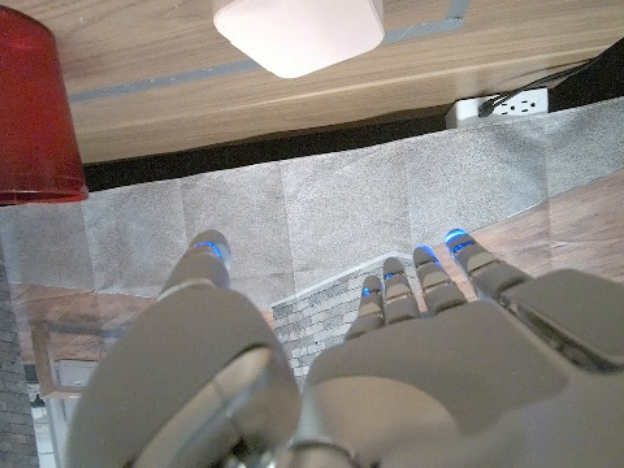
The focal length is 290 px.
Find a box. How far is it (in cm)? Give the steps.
Position in the image: (299, 33)
Opposite edges: (226, 39), (382, 39)
Size in pixels = 382 - 226 = 156 px
Physical size: about 11.1 cm
Depth = focal length * physical size / size in pixels = 290 * 11.1 / 156 = 20.6 cm
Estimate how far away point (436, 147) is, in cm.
48.9
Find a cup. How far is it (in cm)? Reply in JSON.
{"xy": [16, 109], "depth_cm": 21.9}
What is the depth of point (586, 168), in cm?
45.1
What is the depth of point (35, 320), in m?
0.659
